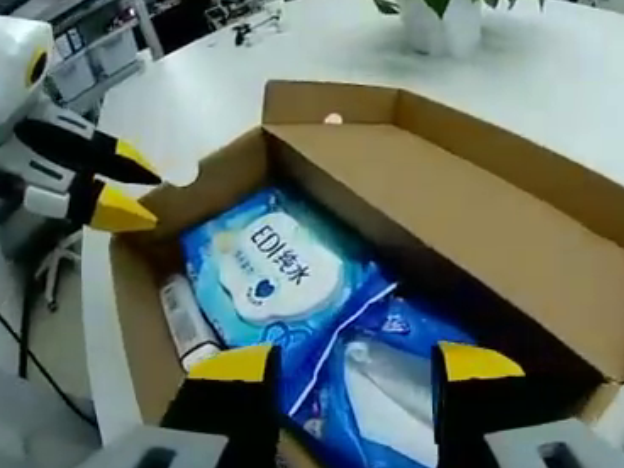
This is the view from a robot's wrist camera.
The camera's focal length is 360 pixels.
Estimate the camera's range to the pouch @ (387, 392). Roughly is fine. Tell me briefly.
The camera sees the pouch @ (387, 392) at a depth of 16 centimetres.
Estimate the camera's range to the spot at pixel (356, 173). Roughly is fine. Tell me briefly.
The camera sees the spot at pixel (356, 173) at a depth of 22 centimetres.
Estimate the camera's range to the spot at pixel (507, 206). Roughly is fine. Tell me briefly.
The camera sees the spot at pixel (507, 206) at a depth of 22 centimetres.
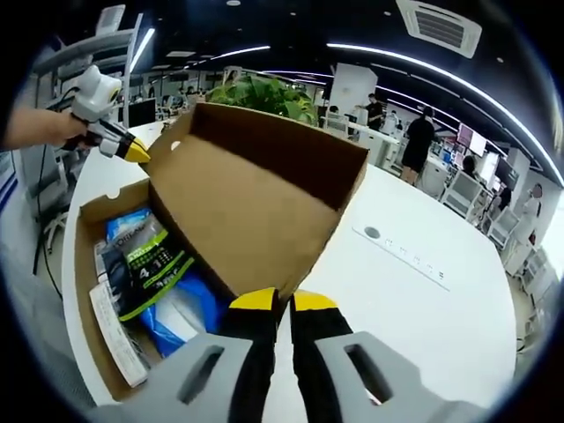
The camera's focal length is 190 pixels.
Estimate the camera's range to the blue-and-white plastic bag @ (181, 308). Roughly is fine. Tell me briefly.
The camera sees the blue-and-white plastic bag @ (181, 308) at a depth of 15 centimetres.
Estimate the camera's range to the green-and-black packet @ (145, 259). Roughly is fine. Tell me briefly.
The camera sees the green-and-black packet @ (145, 259) at a depth of 18 centimetres.
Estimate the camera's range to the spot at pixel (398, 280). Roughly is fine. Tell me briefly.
The camera sees the spot at pixel (398, 280) at a depth of 28 centimetres.
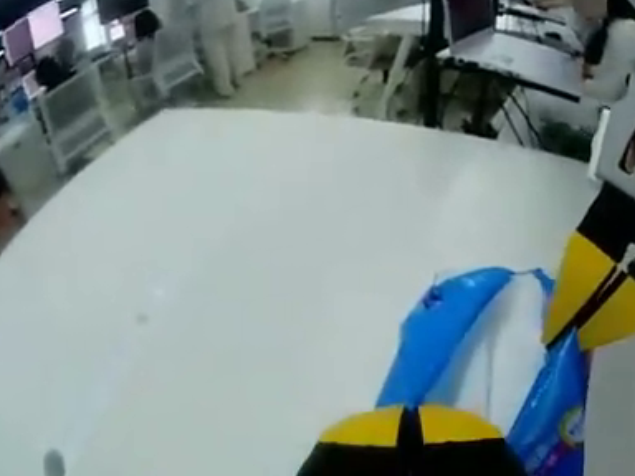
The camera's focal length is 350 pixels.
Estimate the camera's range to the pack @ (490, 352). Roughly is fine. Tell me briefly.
The camera sees the pack @ (490, 352) at a depth of 12 centimetres.
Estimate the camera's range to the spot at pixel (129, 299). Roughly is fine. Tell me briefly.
The camera sees the spot at pixel (129, 299) at a depth of 38 centimetres.
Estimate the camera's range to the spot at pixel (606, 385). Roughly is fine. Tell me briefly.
The camera sees the spot at pixel (606, 385) at a depth of 20 centimetres.
